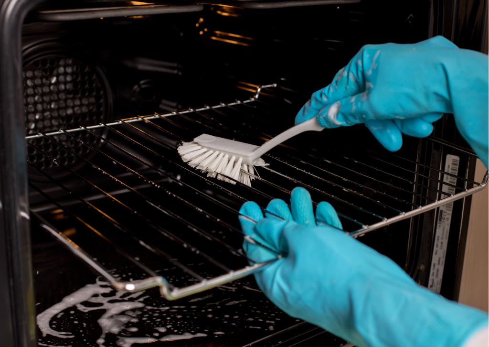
<question>What would a ruler say the white sticker label is, lengthwise? Report lengths in metres. Use a full sentence.</question>
<answer>In the real world, the longest dimension of the white sticker label is about 0.163 m.</answer>
<question>What would a ruler say the oven fan cover is, lengthwise? Report lengths in metres. Use a full sentence.</question>
<answer>In the real world, the longest dimension of the oven fan cover is about 0.158 m.</answer>
<question>Width across the white sticker label, please. Report lengths in metres. Use a full sentence.</question>
<answer>From the image, the width of the white sticker label is estimated at 0.015 m.</answer>
